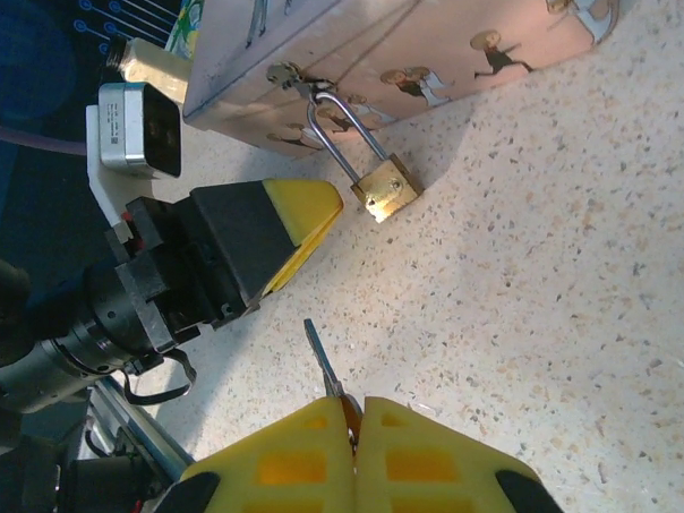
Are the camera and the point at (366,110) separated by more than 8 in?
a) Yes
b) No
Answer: a
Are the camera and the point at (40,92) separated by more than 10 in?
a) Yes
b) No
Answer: a
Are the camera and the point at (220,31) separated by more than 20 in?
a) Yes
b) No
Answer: b
